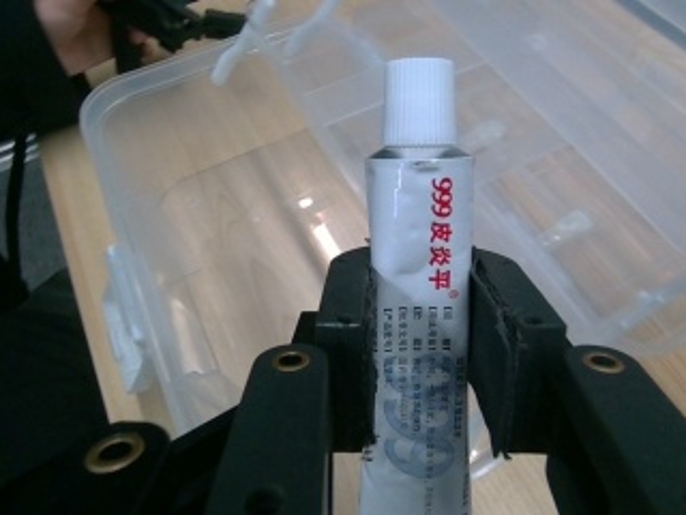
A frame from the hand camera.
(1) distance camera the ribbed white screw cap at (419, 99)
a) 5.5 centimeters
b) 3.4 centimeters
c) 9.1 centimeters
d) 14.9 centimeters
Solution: c
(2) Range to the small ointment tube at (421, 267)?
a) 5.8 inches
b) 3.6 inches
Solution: b
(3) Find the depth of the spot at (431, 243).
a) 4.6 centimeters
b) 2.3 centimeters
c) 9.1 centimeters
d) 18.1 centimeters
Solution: c
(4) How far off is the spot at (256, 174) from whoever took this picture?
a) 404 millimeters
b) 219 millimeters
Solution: a
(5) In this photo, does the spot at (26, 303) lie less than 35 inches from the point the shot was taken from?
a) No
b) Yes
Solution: b
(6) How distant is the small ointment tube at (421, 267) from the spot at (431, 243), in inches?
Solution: 0.2 inches
